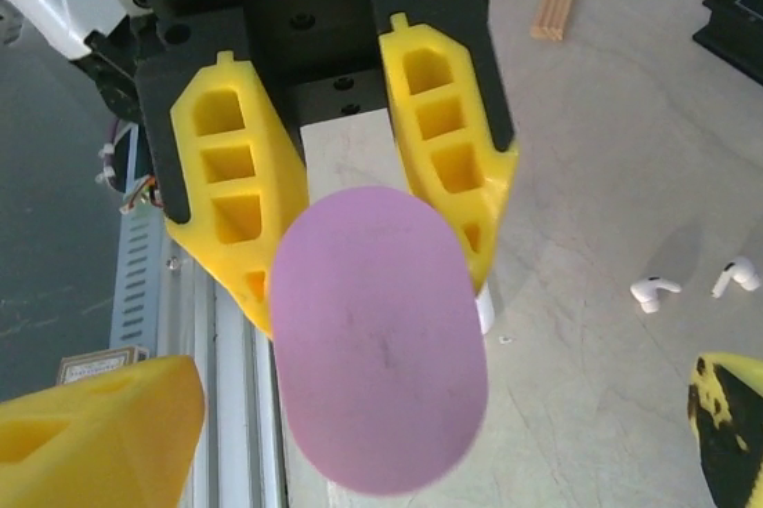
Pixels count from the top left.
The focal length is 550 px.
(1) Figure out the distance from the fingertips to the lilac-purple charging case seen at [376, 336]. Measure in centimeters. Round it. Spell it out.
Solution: two centimetres
